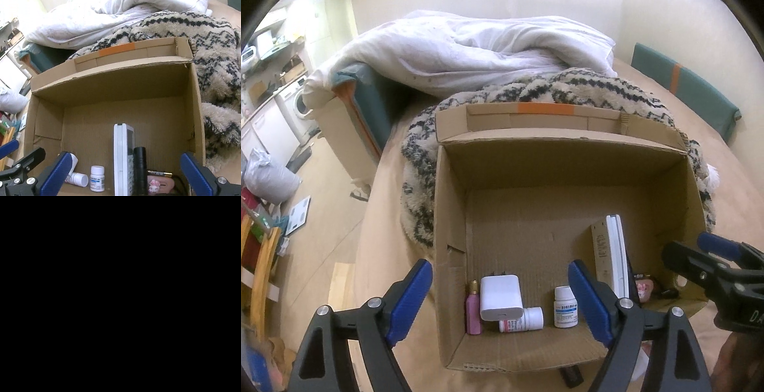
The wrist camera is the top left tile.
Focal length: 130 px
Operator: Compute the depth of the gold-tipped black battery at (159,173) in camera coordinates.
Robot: 17.8 centimeters
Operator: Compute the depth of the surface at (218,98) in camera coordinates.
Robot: 18.2 centimeters
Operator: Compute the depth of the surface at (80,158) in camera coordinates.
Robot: 24.7 centimeters
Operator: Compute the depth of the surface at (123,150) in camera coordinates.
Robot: 17.9 centimeters
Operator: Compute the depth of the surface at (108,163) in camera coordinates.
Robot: 22.2 centimeters
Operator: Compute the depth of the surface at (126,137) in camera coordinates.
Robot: 18.6 centimeters
